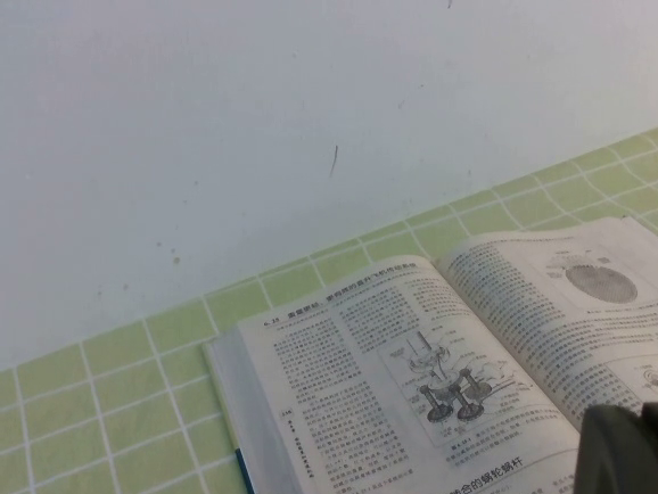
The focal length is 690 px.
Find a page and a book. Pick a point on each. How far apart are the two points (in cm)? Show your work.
Page: at (421, 437), depth ≈ 41.9 cm
Book: at (405, 404), depth ≈ 44.4 cm
Gap across the image ≈ 1.8 cm
Depth gap = 44.4 - 41.9 = 2.5 cm
Distance = √(gap across the image² + depth gap²) = √(1.8² + 2.5²) = 3.1 cm
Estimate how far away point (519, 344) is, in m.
0.489
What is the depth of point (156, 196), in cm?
51.0
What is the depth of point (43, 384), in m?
0.515
